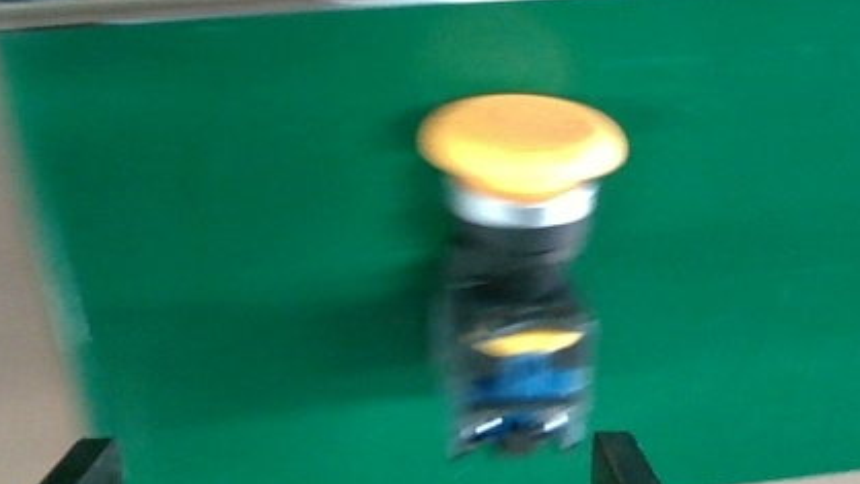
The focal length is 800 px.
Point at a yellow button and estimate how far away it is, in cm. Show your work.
Location: (517, 147)
Edge pixels: (420, 149), (626, 149)
Size in pixels = 626 - 420 = 206 px
Actual size ≈ 4.7 cm
Distance = focal length * actual size / size in pixels = 800 * 4.7 / 206 = 18.3 cm
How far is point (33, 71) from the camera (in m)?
0.172
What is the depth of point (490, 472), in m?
0.222
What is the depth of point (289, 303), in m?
0.198
